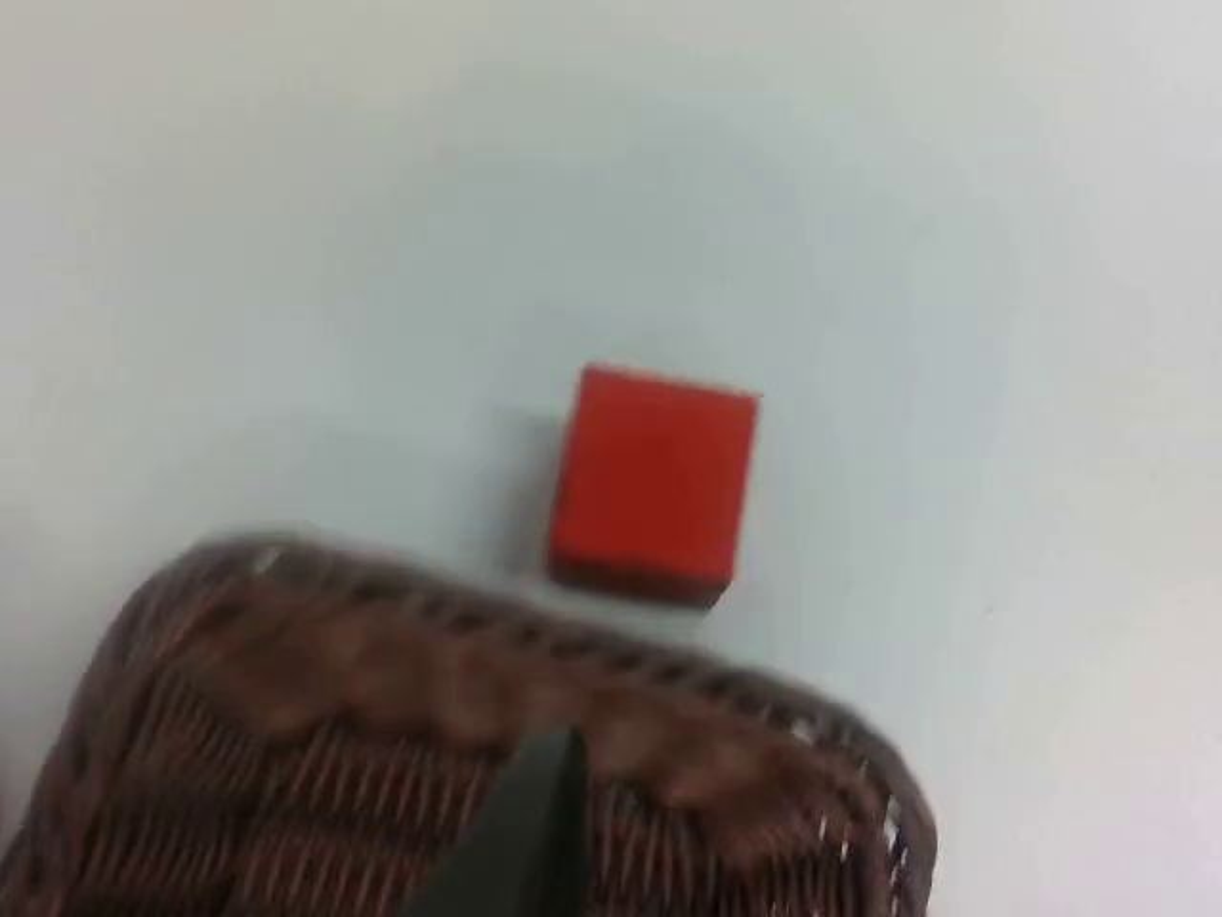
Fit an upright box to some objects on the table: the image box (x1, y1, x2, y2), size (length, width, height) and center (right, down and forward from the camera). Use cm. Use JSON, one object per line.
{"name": "red cube", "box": [550, 365, 758, 608], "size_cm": [5.0, 4.4, 5.1], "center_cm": [1.0, 1.1, 30.8]}

